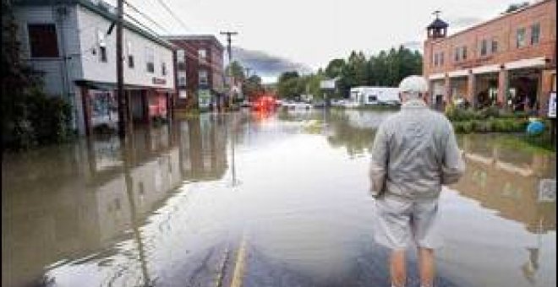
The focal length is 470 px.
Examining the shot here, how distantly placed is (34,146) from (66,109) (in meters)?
2.26

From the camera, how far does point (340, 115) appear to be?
45.6 metres

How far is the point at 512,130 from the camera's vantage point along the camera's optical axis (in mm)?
21703

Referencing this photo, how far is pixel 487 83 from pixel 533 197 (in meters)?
37.7

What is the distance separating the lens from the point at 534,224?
7.07 m

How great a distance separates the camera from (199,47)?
64000mm

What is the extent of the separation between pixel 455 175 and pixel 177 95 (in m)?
56.4

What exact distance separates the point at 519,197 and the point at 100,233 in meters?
7.39

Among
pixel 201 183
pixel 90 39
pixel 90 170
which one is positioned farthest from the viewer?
pixel 90 39

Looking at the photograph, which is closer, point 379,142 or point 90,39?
point 379,142

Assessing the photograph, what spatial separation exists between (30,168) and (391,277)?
465 inches

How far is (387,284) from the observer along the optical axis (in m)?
4.71

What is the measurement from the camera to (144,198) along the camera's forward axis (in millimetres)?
9352

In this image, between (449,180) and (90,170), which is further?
(90,170)

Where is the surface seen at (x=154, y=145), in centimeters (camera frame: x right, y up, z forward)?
(-500, -8, 1903)

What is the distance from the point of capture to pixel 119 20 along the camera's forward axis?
2077 centimetres

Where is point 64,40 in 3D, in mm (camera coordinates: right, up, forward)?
(-9662, 4669, 21406)

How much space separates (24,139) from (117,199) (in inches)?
384

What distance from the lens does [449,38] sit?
4697 cm

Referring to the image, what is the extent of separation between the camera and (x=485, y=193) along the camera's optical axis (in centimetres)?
944

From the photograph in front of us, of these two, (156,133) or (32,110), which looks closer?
(32,110)

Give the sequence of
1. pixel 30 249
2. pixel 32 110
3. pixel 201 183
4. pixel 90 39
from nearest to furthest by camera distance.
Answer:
pixel 30 249, pixel 201 183, pixel 32 110, pixel 90 39

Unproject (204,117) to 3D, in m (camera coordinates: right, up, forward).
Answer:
(-6.57, 2.26, 41.69)
